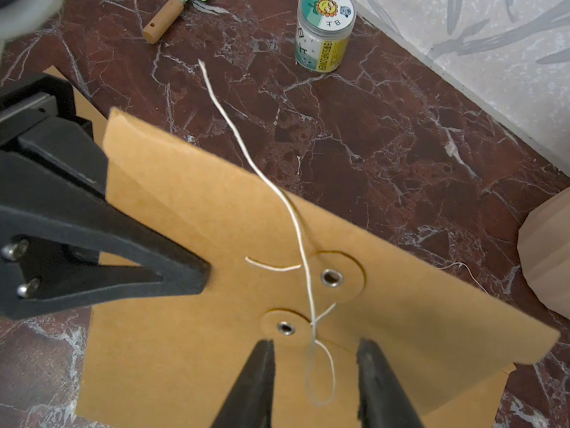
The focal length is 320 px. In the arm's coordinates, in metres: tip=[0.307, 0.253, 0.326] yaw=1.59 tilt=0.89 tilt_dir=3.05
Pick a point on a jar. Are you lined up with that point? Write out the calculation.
Jar: pixel (326, 12)
Spot straight below the gripper: (300, 343)
Offset right in the picture ≈ 0.042 m
Offset up in the picture ≈ 0.378 m
Picture right, in the arm's axes = (cos(yaw), sin(yaw)) = (cos(1.59), sin(1.59)) = (-0.019, 1.000)
Picture up, in the arm's axes = (-sin(yaw), cos(yaw)) = (-1.000, -0.019)
Move = offset right * picture right + offset up * picture up = 0.042 * (-0.019, 1.000) + 0.378 * (-1.000, -0.019) = (-0.379, 0.035) m
New position = tip + move = (0.307, 0.253) + (-0.379, 0.035) = (-0.072, 0.288) m
Length of the move = sqrt((-0.379)^2 + 0.035^2) = 0.381 m
Lined up (within 0.02 m)? 0.381 >= 0.02, so no
